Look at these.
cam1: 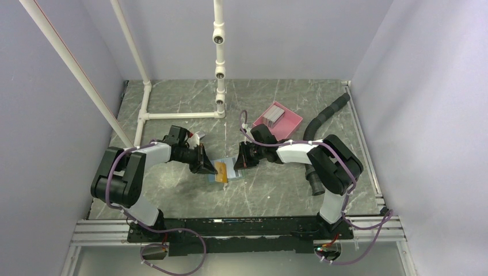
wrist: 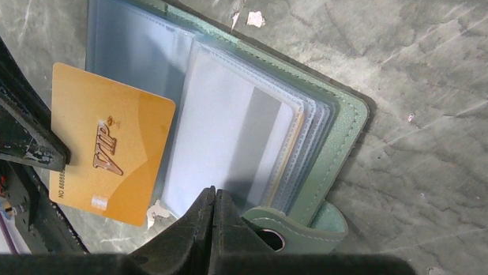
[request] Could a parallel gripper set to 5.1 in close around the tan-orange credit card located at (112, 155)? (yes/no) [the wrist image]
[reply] Yes.
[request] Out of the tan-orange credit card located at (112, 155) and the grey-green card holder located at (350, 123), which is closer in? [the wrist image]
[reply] The grey-green card holder.
